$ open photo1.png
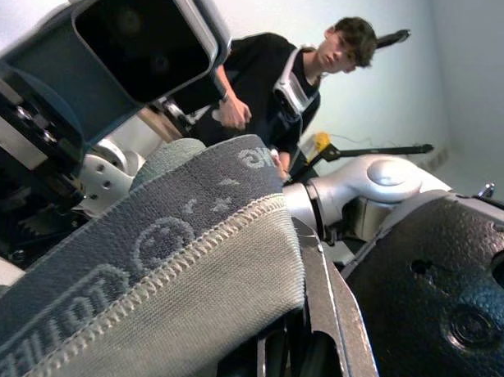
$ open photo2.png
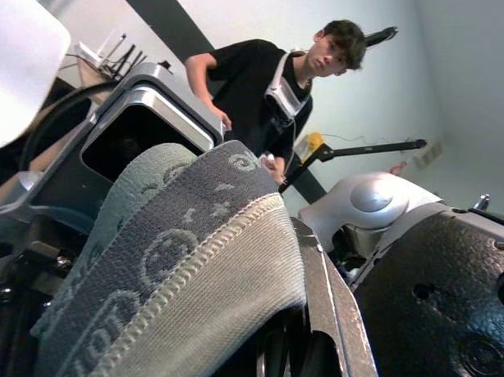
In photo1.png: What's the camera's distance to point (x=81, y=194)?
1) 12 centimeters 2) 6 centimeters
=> 1
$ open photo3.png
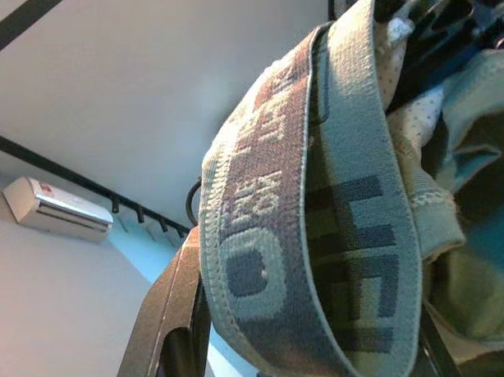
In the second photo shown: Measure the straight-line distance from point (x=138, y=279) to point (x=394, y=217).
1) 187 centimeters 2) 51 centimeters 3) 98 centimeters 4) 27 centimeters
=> 4
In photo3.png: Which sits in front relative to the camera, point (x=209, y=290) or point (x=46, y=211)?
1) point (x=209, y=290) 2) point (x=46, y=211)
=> 1
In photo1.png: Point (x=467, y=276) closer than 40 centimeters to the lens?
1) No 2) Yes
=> 2
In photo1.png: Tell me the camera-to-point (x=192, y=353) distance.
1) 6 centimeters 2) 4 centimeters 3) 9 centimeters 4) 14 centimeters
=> 1
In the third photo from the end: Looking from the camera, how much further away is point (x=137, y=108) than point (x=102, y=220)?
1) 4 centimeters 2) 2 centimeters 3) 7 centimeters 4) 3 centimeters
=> 3
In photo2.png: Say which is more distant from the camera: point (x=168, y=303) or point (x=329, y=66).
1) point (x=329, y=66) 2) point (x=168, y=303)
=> 1
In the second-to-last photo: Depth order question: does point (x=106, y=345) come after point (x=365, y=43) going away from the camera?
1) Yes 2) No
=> 2
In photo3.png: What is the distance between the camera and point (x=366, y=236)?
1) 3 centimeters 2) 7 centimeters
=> 2
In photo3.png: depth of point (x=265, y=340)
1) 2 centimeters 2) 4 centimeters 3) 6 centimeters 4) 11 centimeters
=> 3
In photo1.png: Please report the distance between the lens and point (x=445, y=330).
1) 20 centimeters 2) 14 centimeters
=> 1
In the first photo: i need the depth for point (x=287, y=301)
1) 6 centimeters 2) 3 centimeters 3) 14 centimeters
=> 1
